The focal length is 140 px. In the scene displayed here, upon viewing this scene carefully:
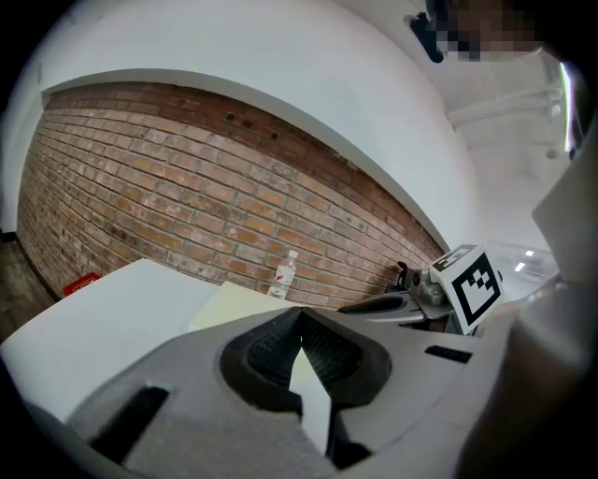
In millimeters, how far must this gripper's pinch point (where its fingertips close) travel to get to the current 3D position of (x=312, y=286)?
538

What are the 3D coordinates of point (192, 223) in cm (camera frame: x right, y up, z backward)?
(-38.0, 5.4, -43.3)

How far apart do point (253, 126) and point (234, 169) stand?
19.3 centimetres

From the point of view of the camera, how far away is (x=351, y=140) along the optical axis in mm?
432

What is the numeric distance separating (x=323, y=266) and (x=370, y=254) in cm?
28.7

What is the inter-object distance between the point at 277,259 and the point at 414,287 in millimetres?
466

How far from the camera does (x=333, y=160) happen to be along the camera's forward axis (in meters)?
0.569

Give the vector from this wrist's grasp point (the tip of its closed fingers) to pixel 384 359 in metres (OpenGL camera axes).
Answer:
(0.028, 0.002, 0.067)

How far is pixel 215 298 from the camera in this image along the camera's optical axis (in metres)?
0.328

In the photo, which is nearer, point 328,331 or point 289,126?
point 328,331

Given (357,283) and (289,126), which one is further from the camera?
(357,283)

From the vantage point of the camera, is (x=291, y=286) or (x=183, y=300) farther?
(x=291, y=286)

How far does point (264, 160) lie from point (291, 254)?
14.59 inches

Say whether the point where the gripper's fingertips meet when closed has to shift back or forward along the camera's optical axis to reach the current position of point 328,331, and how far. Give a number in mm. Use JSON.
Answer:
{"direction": "back", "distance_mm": 37}

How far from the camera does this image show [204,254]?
0.459 meters

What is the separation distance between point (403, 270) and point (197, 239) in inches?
39.87

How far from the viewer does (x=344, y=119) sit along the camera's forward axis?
41.1 cm

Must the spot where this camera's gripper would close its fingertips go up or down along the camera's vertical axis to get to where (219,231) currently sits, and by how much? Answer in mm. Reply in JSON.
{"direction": "up", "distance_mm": 78}

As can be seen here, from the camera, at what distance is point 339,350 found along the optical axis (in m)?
0.063

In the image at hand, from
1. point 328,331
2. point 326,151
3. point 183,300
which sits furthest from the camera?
point 326,151

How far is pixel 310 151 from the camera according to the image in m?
0.533

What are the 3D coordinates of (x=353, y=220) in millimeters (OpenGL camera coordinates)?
(260, 86, -642)

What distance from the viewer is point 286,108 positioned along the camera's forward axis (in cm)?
37.1

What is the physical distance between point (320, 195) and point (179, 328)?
630 mm

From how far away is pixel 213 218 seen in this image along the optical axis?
0.456m

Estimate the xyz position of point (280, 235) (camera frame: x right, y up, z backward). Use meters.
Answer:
(-0.070, 0.012, -0.542)

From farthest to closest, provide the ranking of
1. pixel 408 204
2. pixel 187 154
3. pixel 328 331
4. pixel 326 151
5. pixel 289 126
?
pixel 408 204, pixel 326 151, pixel 289 126, pixel 187 154, pixel 328 331
